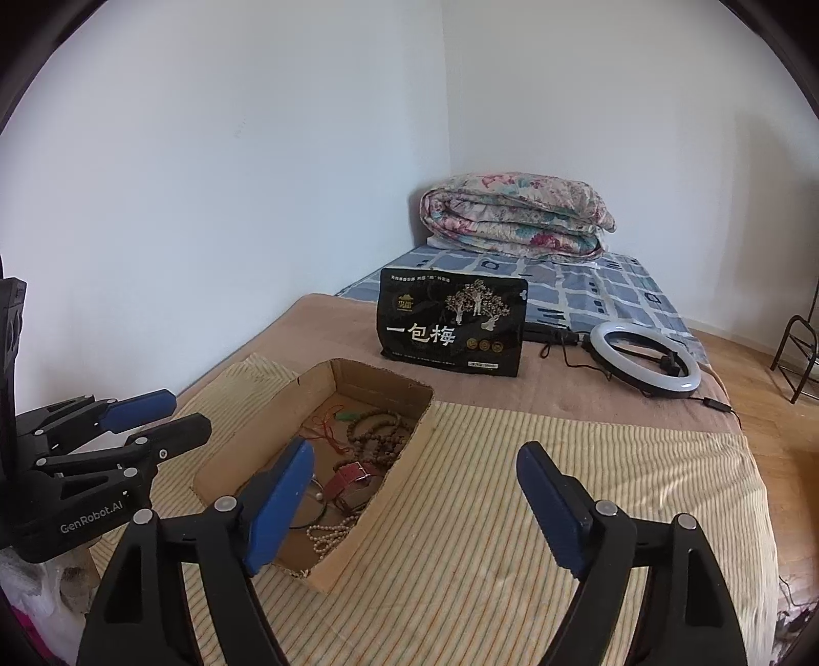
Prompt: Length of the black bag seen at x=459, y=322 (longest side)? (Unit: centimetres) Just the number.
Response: 23.0

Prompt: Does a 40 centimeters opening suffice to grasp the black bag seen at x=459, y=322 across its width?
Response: yes

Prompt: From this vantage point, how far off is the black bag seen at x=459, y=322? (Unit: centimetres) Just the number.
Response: 48.2

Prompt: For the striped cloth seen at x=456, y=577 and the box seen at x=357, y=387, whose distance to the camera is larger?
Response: box

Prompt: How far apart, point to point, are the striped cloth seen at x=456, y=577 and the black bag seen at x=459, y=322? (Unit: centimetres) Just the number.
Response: 35.6

